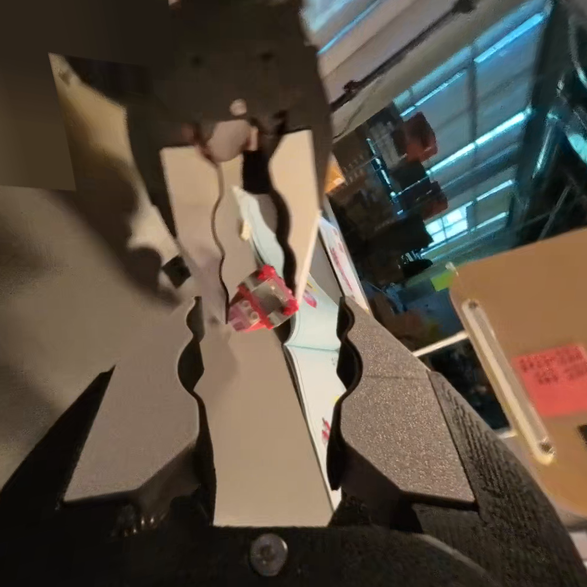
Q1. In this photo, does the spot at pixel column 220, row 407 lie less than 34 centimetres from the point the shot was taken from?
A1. yes

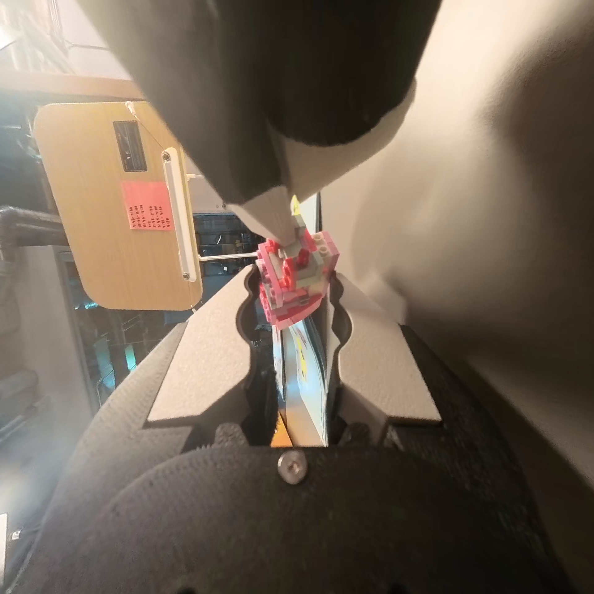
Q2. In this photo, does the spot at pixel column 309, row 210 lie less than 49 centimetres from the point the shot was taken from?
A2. yes

